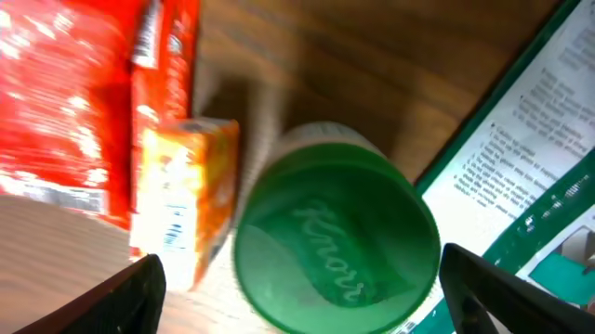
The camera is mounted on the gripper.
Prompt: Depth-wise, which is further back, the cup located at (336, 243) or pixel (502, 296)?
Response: the cup located at (336, 243)

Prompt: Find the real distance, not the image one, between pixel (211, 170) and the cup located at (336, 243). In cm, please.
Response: 6.5 cm

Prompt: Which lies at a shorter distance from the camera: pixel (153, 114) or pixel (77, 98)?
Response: pixel (77, 98)

